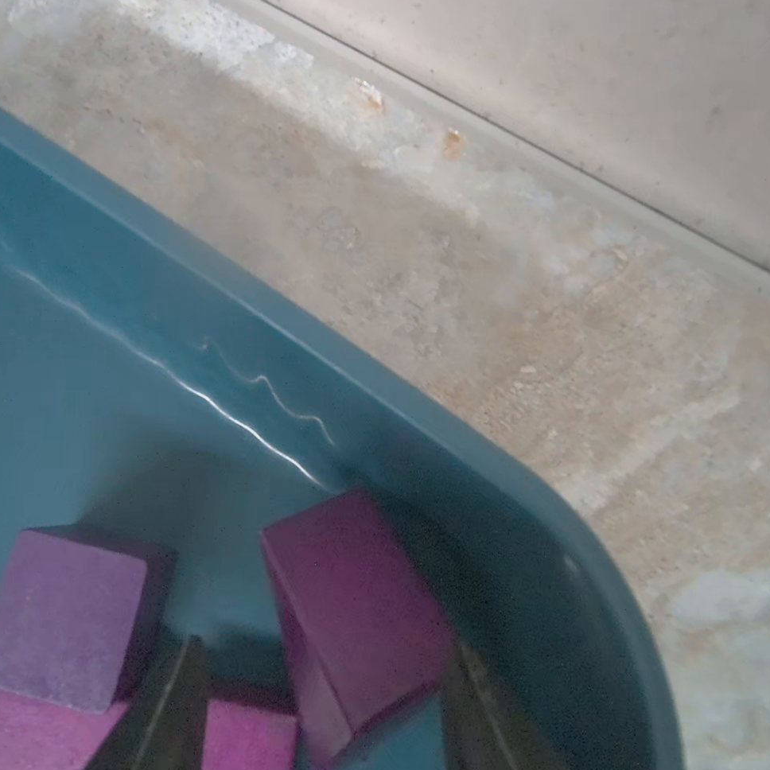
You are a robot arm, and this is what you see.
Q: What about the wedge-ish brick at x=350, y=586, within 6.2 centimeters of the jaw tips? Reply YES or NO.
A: YES
